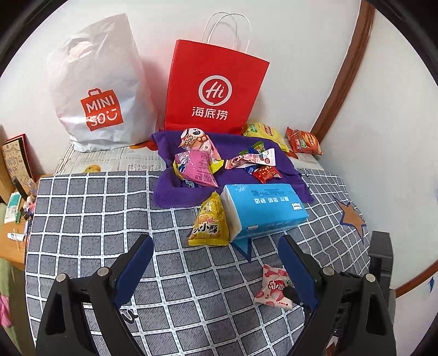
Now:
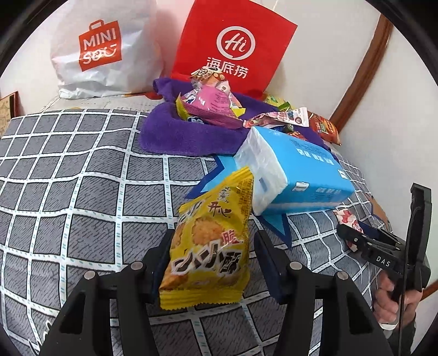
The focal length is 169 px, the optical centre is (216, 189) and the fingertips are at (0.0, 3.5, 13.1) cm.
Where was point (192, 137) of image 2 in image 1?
[186, 197]
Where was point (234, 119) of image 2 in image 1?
[212, 182]
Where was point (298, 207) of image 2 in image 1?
[258, 235]
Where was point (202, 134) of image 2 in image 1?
[192, 195]
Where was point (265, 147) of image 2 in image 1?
[231, 202]
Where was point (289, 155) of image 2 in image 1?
[247, 206]
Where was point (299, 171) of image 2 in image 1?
[253, 217]
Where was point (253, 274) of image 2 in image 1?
[227, 277]
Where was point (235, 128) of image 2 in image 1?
[214, 187]
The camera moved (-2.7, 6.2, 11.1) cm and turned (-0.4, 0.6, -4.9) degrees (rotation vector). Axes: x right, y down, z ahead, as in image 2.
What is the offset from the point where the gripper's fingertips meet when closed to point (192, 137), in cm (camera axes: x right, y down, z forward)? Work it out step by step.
Match in image 1: (186, 197)
Lens distortion: small
With the camera's turn undone = (186, 197) rotated by (0.4, -0.6, 4.9) degrees = (184, 193)
Shift in y = 193 - 137 = 56 px
Pixels from centre = 193 - 189 = 4 px
Depth = (focal length × move down - pixels from centre × move ahead) / shift = (169 × 6.2 - 4 × 11.1) / 56 = (1047.8 - 44.4) / 56 = 1003.4 / 56 = 17.9 cm
Right of the camera ≈ -2.7 cm
Down from the camera ≈ -5.8 cm
Offset = (right, down, depth) - fingertips = (-2.7, -5.8, 17.9) - (0.0, 3.5, 13.1) = (-2.7, -9.3, 4.8) cm
Would closing now pinch that exact spot? no
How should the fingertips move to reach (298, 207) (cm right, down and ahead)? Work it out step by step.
Match in image 1: (258, 235)
Lens distortion: too large to triangulate
Depth by eye ≈ 17.1 cm
Right of the camera ≈ 9.2 cm
Down from the camera ≈ 2.0 cm
Offset = (right, down, depth) - fingertips = (9.2, 2.0, 17.1) - (0.0, 3.5, 13.1) = (9.2, -1.5, 4.0) cm
Would closing now pinch that exact spot? no
